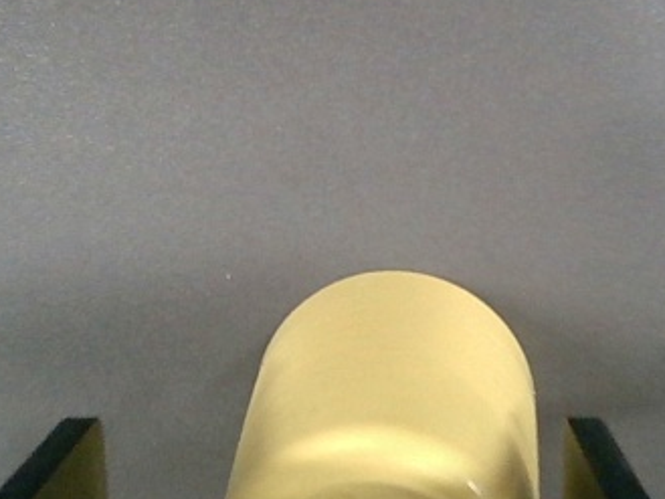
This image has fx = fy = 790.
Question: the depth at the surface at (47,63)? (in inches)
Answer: Approx. 8.2 inches.

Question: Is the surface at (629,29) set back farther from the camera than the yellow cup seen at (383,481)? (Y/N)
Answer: Y.

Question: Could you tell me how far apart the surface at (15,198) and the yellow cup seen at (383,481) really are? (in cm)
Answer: Approx. 13.7 centimetres.

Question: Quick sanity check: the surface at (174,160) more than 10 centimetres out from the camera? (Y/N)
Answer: Y.

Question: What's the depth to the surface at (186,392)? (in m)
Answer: Approx. 0.222 metres.

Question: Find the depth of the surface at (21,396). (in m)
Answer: Approx. 0.227 metres.

